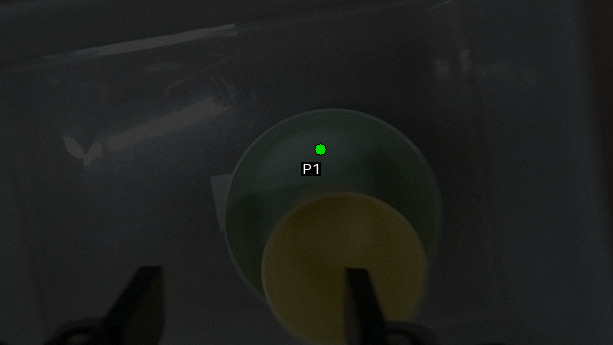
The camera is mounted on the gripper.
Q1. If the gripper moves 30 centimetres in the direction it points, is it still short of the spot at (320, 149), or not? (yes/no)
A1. No

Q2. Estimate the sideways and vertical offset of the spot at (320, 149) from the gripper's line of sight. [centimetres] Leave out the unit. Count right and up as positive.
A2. [3.3, 3.0]

